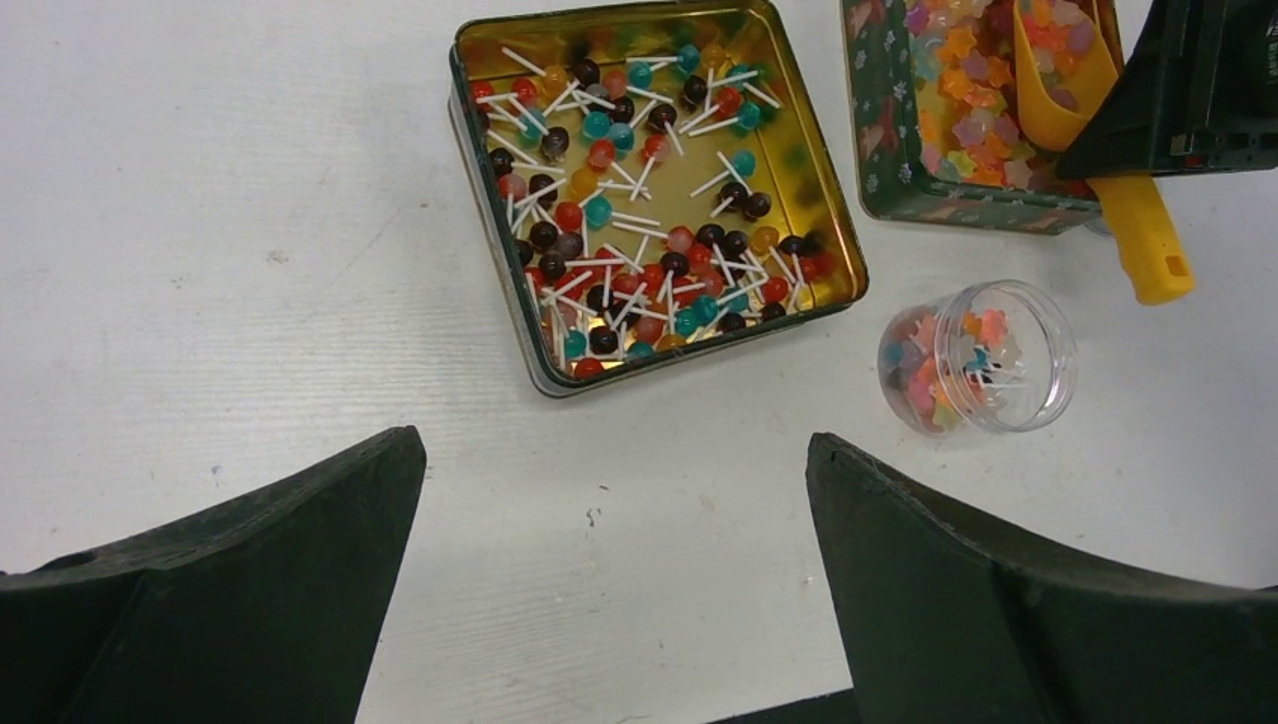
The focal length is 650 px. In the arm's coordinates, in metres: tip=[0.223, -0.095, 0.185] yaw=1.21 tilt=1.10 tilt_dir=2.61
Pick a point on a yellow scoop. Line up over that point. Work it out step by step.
Yellow scoop: at (1152, 255)
Going straight down, the gripper lands at: (513, 468)
Gap right in the image: about 0.335 m
Gap up in the image: about 0.118 m
Image right, in the arm's axes = (cos(yaw), sin(yaw)) = (cos(1.21), sin(1.21)) = (0.353, 0.936)
Image up, in the arm's axes = (-sin(yaw), cos(yaw)) = (-0.936, 0.353)
Move = gap right * image right + gap up * image up = 0.335 * (0.353, 0.936) + 0.118 * (-0.936, 0.353) = (0.008, 0.355) m
Target = tip + move = (0.223, -0.095) + (0.008, 0.355) = (0.231, 0.260) m
Distance to move = sqrt(0.008^2 + 0.355^2) = 0.355 m
Lined up to begin with (within 0.02 m)? 0.355 >= 0.02, so no
